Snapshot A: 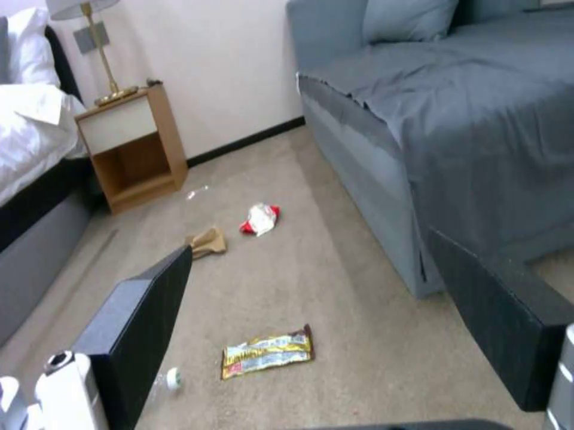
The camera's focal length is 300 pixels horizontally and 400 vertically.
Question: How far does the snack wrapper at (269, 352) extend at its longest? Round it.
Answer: 8 in

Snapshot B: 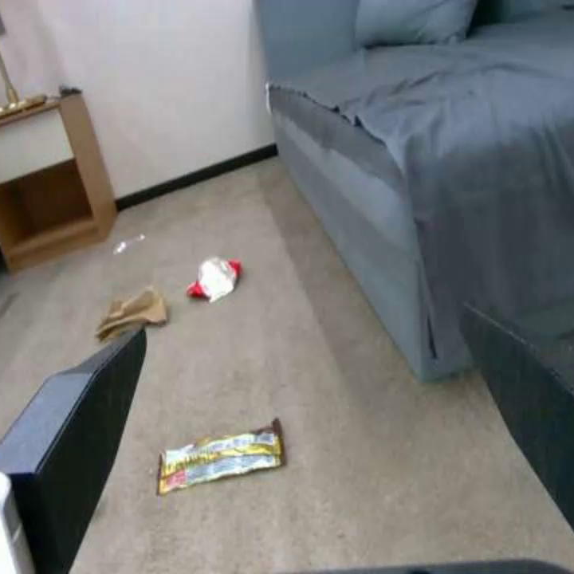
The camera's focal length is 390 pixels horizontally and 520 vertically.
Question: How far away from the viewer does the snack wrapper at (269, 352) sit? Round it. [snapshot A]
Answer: 25 in

